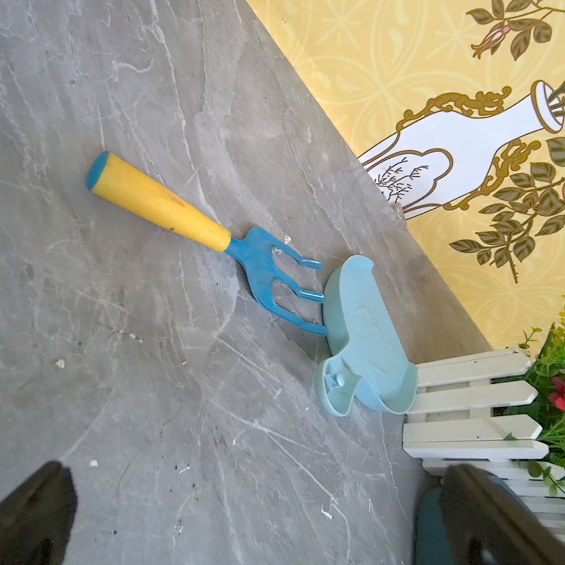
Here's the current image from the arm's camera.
Query: Held up as a printed transparency and seen from its printed side, which side of the yellow-handled rake at (115, 181) would the light blue dustpan at (363, 326) be on, left or right?
Result: Right
Query: Dragging the yellow-handled rake at (115, 181) to the left in the image: toward the centre or away from the centre?
Result: Away from the centre
Query: For the yellow-handled rake at (115, 181) and the light blue dustpan at (363, 326) to be equally far from the camera by moving only the light blue dustpan at (363, 326), should the light blue dustpan at (363, 326) go away from the camera or toward the camera?
Result: Toward the camera
Query: If the arm drove the camera straight at either of the yellow-handled rake at (115, 181) or the light blue dustpan at (363, 326) at the same speed, which would leave less time to stop before impact?
Result: The yellow-handled rake
Query: In a NumPy image array indexed as img[row, col] with row 0 at the top, is the row index of the light blue dustpan at (363, 326) smaller than that of the yellow-handled rake at (115, 181)?
Result: No
Query: If a tool sits on the left side of the light blue dustpan at (363, 326) in the camera's view and pushes it sideways, will the light blue dustpan at (363, 326) move away from the gripper?
Result: Yes
